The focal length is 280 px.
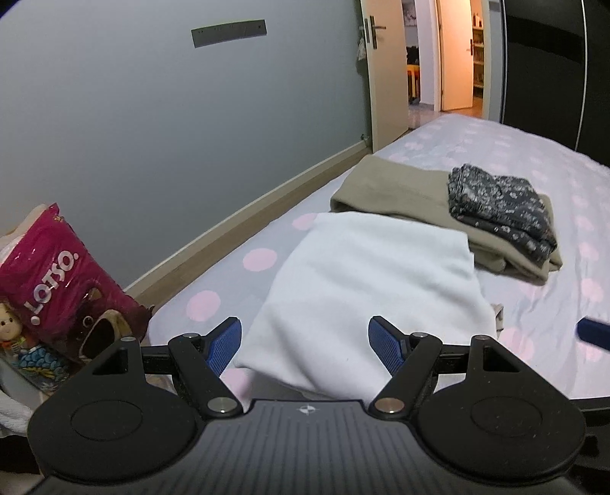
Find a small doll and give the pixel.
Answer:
[12, 324]

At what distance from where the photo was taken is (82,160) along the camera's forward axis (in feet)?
2.413

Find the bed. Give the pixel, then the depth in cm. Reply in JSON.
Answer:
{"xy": [534, 305], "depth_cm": 37.9}

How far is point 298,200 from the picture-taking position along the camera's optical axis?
153.8 cm

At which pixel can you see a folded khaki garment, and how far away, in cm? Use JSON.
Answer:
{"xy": [400, 190], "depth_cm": 53.3}

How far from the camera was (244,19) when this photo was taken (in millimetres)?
914

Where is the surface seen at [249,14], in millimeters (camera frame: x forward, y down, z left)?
(914, -1086, 261)

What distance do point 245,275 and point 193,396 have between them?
457 mm

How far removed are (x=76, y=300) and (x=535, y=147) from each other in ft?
6.154

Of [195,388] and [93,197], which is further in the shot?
[93,197]

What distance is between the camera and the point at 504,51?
1224 mm

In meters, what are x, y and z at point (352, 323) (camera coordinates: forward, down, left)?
(0.263, 0.065, -0.043)

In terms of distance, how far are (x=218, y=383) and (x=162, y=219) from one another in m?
1.201

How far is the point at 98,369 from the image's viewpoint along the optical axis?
0.066 meters

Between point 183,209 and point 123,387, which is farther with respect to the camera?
point 183,209

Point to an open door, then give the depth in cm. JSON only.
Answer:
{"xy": [385, 72], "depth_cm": 160.4}

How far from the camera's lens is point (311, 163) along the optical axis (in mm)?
1604

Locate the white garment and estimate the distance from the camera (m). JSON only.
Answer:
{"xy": [374, 289], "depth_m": 0.275}

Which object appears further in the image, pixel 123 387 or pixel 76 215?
pixel 76 215

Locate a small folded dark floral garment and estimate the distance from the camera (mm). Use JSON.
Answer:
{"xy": [500, 206], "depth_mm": 437}

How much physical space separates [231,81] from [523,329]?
1.309 m

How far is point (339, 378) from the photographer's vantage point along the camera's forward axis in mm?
247

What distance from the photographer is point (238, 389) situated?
0.364 m
